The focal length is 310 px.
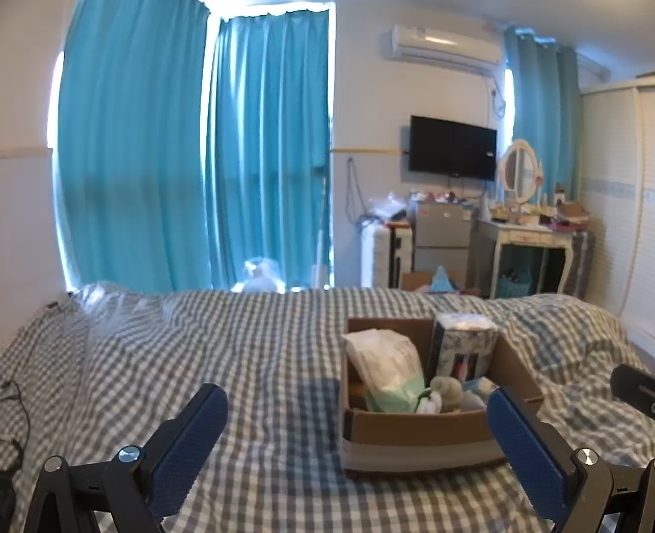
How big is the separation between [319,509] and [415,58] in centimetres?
261.8

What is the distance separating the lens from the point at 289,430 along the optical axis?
0.359 meters

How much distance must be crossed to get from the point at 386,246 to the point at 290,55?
1.669m

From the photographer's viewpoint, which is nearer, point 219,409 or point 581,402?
point 219,409

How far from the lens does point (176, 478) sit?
6.7 centimetres

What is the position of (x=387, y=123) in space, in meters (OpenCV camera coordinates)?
(0.419, -1.071, 2.135)

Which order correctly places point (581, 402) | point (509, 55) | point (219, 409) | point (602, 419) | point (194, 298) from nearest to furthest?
point (219, 409) → point (602, 419) → point (581, 402) → point (194, 298) → point (509, 55)

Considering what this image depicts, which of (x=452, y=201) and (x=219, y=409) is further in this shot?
(x=452, y=201)

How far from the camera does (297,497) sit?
10.30 inches

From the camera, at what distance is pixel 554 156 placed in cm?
205.6

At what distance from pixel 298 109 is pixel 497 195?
5.451 feet

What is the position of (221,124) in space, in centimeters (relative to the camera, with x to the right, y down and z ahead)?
(-82.9, -110.7, 217.4)

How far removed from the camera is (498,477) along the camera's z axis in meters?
0.262

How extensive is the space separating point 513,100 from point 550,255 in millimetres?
1338

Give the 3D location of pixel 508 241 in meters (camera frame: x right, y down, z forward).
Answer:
(1.239, -0.200, 1.920)

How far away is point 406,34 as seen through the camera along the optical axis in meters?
1.784

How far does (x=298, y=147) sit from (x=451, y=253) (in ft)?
4.456

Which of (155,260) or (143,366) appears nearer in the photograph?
(143,366)

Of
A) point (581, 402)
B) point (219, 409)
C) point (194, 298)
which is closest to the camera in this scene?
point (219, 409)

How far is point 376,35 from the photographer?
6.361 feet

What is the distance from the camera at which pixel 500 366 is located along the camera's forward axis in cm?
36.3

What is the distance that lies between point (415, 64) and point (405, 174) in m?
0.917

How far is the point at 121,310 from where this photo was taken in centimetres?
62.8
